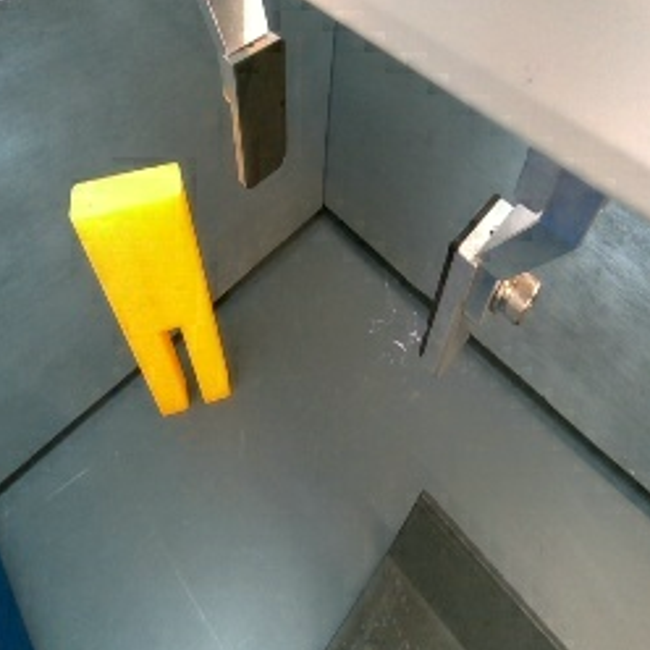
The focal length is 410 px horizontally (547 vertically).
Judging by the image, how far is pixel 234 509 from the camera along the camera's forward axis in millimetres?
280

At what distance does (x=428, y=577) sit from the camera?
249 mm

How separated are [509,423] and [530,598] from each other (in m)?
0.093

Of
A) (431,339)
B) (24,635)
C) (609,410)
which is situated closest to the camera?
(431,339)

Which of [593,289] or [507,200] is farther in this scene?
[507,200]

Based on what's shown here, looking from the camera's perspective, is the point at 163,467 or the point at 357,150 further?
the point at 357,150

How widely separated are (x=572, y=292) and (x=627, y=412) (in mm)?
72

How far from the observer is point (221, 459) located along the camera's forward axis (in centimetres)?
29.6

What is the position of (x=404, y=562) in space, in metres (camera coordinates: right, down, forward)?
(0.050, 0.112, 0.257)

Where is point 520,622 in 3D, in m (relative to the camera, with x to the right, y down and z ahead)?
(0.106, 0.121, 0.223)

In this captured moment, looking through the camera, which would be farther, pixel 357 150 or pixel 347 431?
pixel 357 150

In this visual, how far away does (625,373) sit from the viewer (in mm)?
291

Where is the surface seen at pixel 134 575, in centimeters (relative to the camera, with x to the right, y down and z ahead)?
(-12.2, 12.1, 25.9)

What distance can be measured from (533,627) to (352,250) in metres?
0.264

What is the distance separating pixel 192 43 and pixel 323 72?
0.130 meters

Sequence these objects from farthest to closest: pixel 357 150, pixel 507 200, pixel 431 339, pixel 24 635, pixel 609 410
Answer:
pixel 357 150
pixel 507 200
pixel 609 410
pixel 24 635
pixel 431 339

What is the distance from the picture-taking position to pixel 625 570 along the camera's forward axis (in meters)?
0.268

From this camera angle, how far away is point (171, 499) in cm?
28.2

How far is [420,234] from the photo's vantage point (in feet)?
1.193

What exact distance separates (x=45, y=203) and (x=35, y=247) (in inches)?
0.98

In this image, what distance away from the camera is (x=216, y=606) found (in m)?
0.252

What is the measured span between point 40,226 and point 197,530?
0.195 metres

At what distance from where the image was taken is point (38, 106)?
0.919 feet
